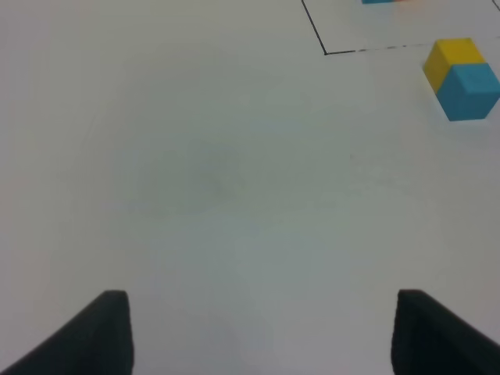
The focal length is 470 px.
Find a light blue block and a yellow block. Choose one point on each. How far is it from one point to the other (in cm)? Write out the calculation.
Light blue block: pixel (469, 91), depth ≈ 42.7 cm
Yellow block: pixel (448, 52), depth ≈ 45.8 cm
Difference in the image plane ≈ 4.4 cm
Depth difference = 45.8 - 42.7 = 3.1 cm
Total distance = √(difference in the image plane² + depth difference²) = √(4.4² + 3.1²) = 5.4 cm
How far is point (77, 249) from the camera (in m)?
0.378
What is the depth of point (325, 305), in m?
0.355
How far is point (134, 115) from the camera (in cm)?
45.8
